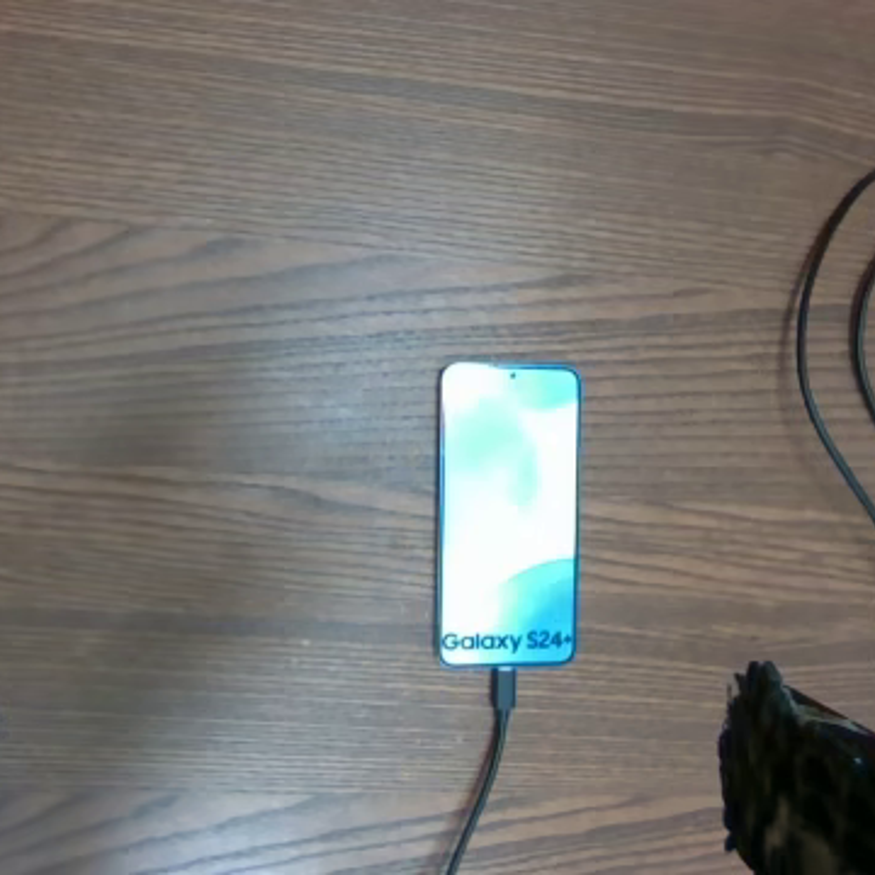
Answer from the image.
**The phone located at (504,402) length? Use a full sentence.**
The longest visible dimension of the phone located at (504,402) is 15.8 cm.

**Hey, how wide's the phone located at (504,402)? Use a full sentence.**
The physical width of the phone located at (504,402) comes out to 7.3 cm.

